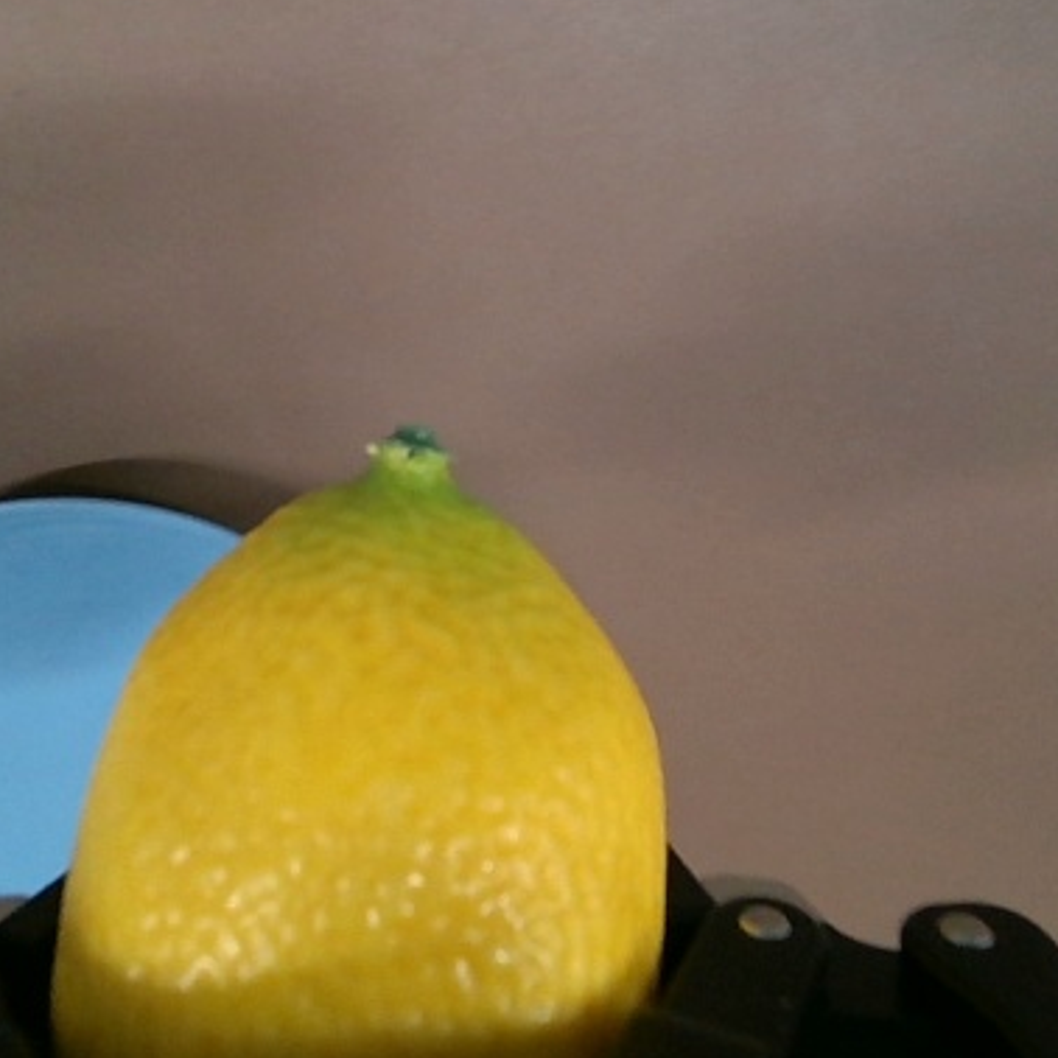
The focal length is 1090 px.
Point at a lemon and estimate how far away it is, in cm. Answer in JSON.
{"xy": [368, 849], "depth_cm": 8.6}
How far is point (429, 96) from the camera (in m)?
0.274
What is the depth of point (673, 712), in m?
0.340
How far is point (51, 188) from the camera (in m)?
0.272
